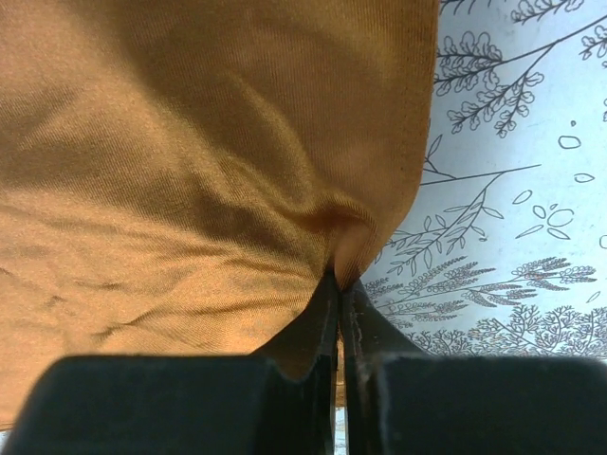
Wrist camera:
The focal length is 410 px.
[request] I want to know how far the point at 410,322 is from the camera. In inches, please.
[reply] 6.5 in
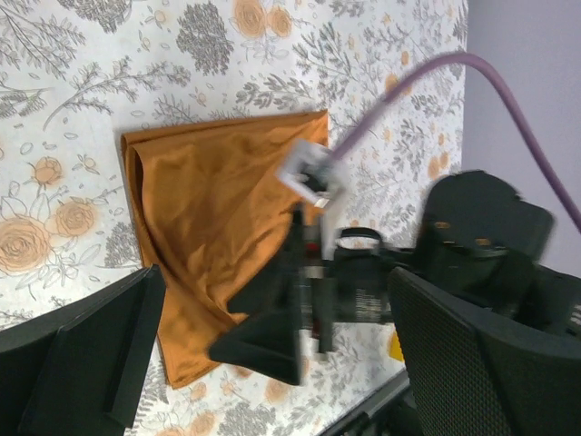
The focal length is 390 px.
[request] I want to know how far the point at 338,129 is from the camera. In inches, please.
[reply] 19.5 in
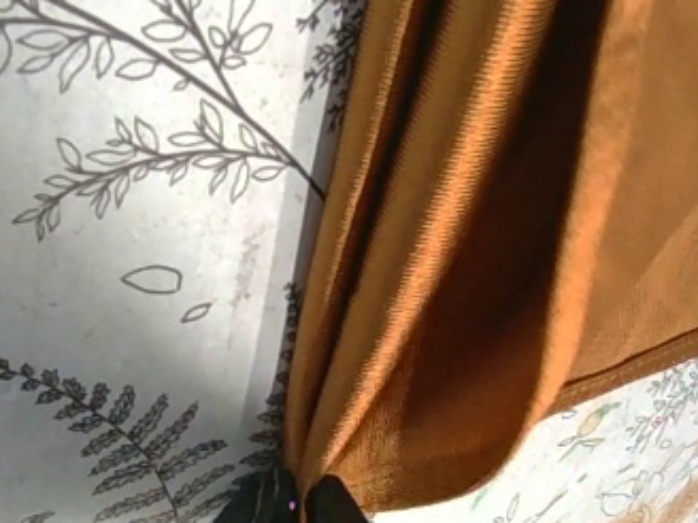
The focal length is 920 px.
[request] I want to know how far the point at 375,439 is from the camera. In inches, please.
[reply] 6.0 in
